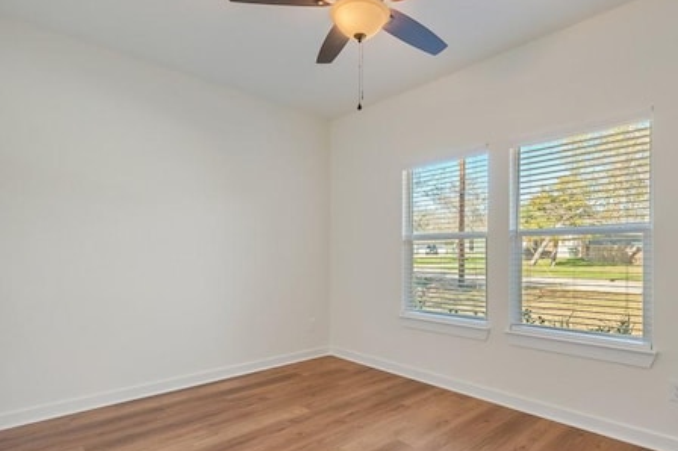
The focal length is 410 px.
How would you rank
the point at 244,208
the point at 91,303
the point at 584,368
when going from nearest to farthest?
the point at 584,368 → the point at 91,303 → the point at 244,208

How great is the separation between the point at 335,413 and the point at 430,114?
271 centimetres

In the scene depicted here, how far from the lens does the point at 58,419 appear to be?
286 cm

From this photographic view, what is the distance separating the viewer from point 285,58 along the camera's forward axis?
342 centimetres

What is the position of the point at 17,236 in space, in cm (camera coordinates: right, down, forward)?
(-218, 9, 291)

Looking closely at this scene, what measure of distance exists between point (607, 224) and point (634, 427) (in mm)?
1295

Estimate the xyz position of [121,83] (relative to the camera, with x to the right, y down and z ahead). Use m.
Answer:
(-1.70, -1.10, 3.43)

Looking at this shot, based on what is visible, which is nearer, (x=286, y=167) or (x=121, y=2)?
(x=121, y=2)

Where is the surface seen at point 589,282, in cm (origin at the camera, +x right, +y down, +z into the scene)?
(173, 39, 267)

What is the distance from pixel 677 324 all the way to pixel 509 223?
1.24m

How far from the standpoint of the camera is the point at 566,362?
106 inches

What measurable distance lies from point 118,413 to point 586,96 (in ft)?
13.1

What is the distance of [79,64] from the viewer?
10.7 ft

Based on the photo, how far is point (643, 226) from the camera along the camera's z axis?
2.42 metres

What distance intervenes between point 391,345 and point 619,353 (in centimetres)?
203

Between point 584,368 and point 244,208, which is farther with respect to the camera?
point 244,208

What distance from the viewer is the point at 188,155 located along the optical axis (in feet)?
12.3

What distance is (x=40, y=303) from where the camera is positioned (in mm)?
2949

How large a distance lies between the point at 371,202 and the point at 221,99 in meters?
1.74

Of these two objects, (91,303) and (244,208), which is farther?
(244,208)

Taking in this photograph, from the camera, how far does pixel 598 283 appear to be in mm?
2618

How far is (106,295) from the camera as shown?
3.23 metres

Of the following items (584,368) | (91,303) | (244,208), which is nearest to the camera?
(584,368)
